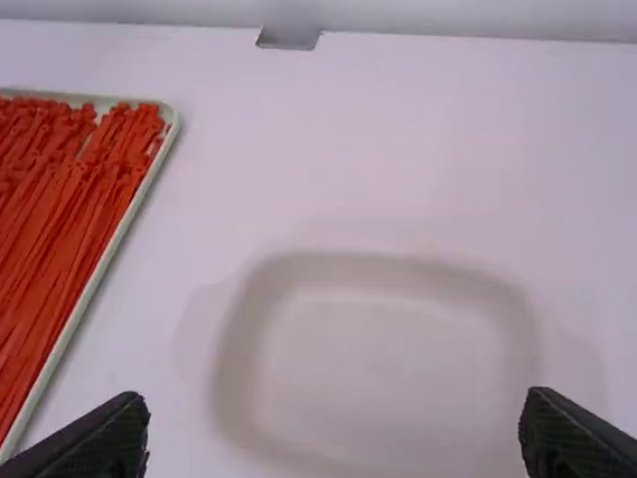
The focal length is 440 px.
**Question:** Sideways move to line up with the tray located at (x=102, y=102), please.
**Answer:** left by 23.3 centimeters

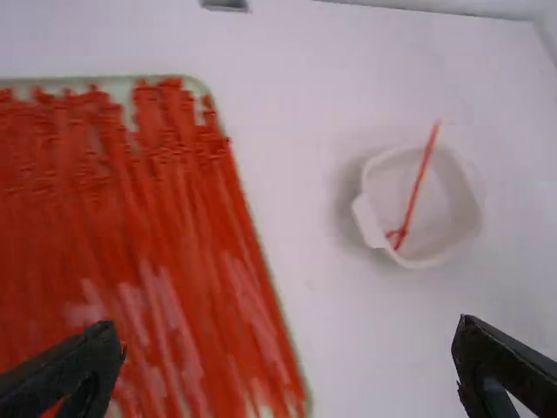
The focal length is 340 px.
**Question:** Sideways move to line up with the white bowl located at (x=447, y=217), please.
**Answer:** right by 22.6 centimeters

